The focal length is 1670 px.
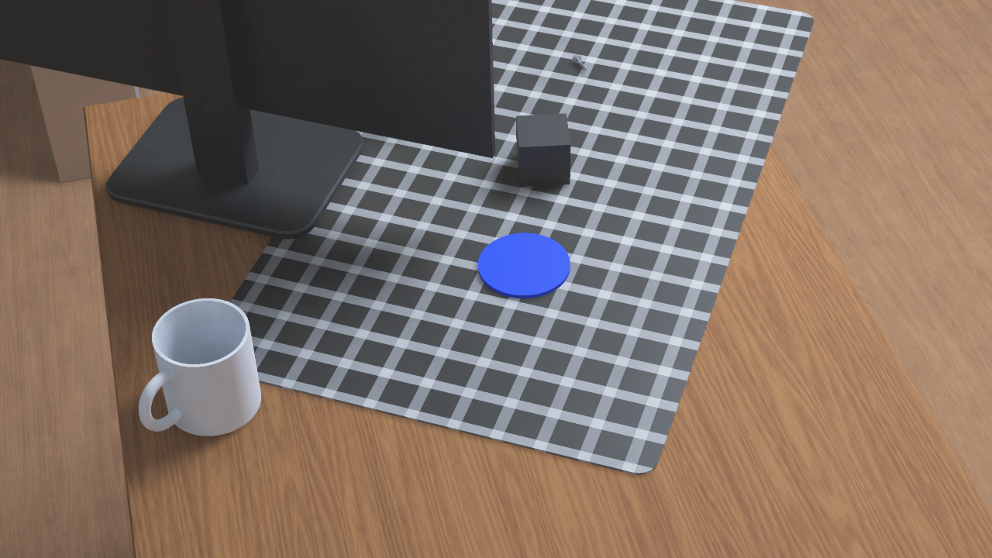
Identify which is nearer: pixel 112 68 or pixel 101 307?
pixel 112 68

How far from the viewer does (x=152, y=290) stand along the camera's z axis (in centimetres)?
154.0

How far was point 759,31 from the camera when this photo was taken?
1.82 m

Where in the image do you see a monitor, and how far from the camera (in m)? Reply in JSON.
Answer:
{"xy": [275, 70], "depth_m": 1.553}

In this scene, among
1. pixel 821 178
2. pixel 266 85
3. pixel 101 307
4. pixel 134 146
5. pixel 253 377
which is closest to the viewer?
pixel 253 377

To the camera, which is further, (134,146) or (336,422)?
(134,146)

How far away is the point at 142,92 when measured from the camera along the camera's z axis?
9.523 feet

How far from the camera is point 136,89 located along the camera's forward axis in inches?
108.54

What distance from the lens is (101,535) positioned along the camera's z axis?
7.200 ft

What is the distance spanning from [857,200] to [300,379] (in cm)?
143.4

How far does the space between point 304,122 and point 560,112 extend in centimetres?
26.2

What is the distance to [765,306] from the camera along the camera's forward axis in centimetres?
150.9

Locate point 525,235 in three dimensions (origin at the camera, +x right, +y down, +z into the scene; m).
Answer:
(0.028, -0.041, 1.576)

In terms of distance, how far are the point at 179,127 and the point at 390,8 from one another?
0.34 meters

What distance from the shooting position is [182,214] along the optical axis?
1.60m

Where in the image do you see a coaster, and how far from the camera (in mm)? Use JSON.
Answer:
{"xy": [524, 265], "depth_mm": 1545}

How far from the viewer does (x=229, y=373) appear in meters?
1.36

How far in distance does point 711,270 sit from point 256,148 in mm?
474

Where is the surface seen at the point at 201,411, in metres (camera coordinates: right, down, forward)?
(-0.244, 0.110, 1.383)
